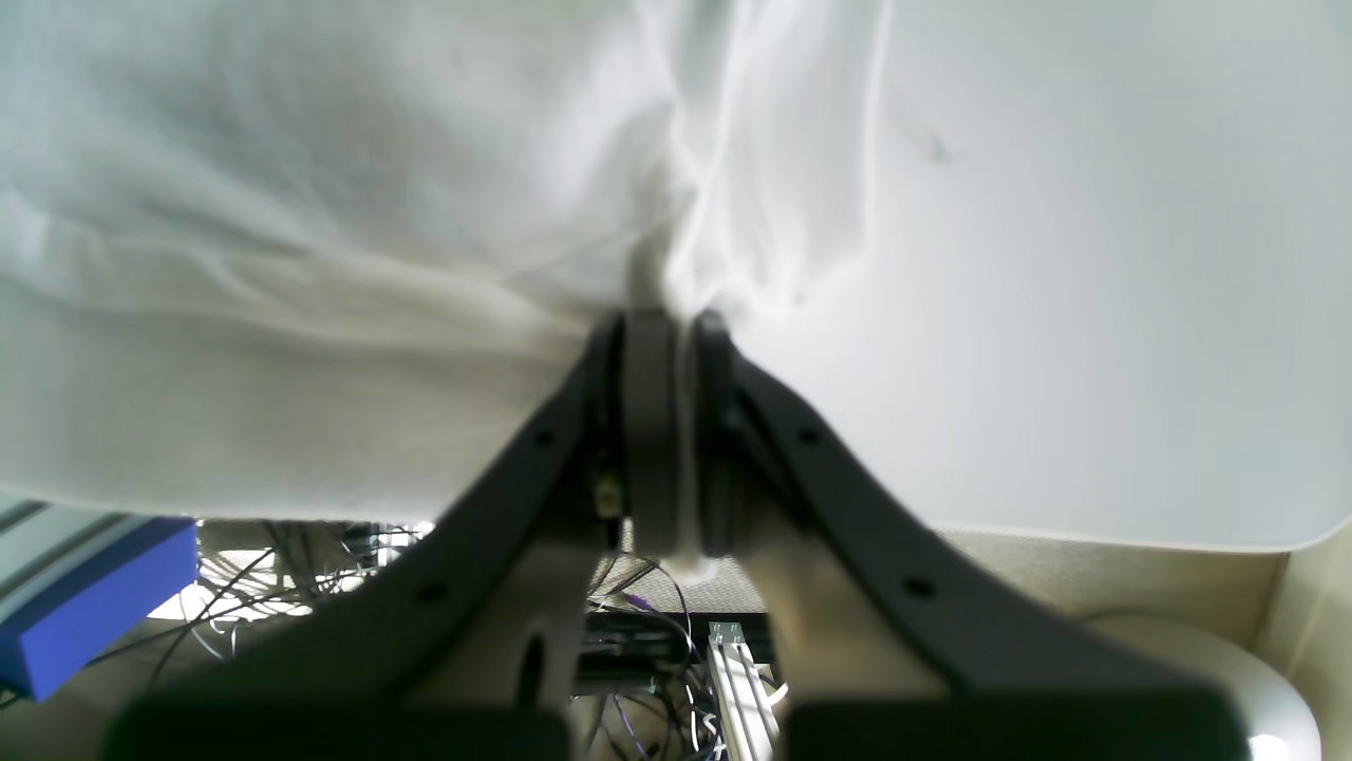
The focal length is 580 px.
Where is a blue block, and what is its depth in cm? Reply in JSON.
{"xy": [91, 606], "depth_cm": 28.6}
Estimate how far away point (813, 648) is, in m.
0.072
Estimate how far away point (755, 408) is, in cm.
9.1
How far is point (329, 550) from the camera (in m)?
0.917
